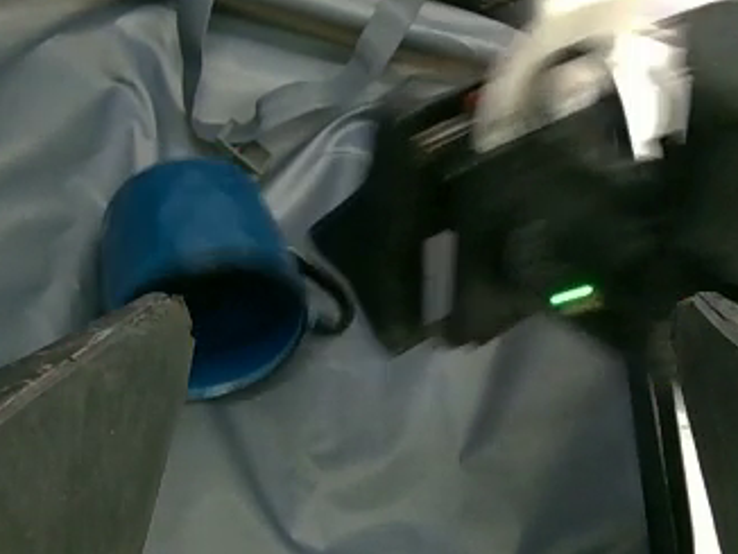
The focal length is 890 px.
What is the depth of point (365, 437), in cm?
44.6
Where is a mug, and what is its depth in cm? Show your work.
Pixel: (207, 299)
Edge pixels: (142, 173), (249, 386)
Span in pixels = sqrt((249 - 142)^2 + (386 - 173)^2) = 238 px
Real span: about 11.5 cm
Depth = focal length * real span / span in pixels = 890 * 11.5 / 238 = 43.0 cm
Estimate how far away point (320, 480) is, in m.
0.423
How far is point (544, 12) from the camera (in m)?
0.255
